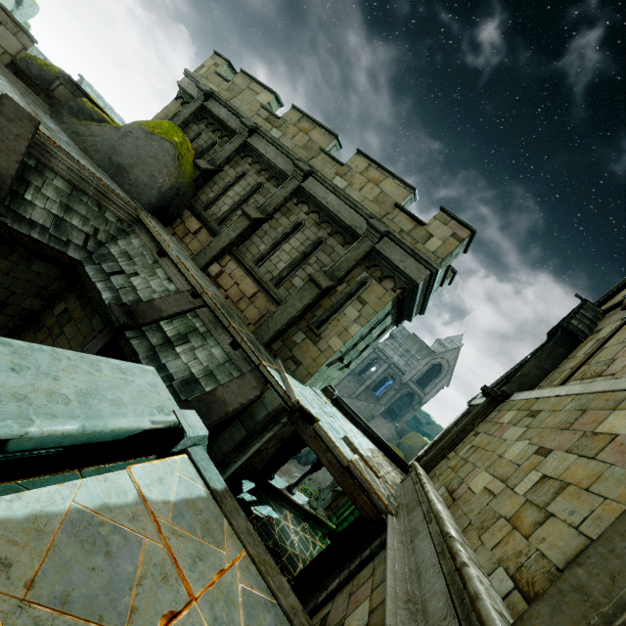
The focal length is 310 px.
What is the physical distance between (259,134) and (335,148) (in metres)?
2.90

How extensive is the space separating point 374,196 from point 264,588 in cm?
969

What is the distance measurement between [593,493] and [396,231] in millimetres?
7519

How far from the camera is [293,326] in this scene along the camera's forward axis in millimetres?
9430

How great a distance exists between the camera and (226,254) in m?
10.5

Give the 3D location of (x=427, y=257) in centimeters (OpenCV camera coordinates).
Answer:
(319, -153, 869)

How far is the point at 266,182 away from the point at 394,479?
1067cm

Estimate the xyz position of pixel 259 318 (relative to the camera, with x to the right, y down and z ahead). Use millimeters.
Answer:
(-1611, 163, 9461)

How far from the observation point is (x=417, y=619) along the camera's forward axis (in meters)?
3.09

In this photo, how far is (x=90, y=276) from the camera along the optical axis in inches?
308

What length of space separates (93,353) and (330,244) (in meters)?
6.96

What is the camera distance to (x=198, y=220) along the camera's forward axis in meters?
11.5

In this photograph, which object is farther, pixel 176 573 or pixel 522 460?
pixel 522 460

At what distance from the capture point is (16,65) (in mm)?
8430

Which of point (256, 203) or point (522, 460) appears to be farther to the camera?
point (256, 203)

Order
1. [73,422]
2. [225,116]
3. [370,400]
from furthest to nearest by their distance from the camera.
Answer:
[370,400], [225,116], [73,422]

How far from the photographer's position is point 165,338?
7.36 meters

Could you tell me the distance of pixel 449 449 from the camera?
8828 millimetres

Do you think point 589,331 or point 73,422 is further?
point 589,331

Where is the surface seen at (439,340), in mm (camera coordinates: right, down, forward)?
(28606, 6296, 70688)

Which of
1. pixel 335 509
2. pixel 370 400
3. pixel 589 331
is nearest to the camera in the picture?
pixel 589 331

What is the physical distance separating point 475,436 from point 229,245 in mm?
9114

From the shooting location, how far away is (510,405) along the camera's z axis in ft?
26.2
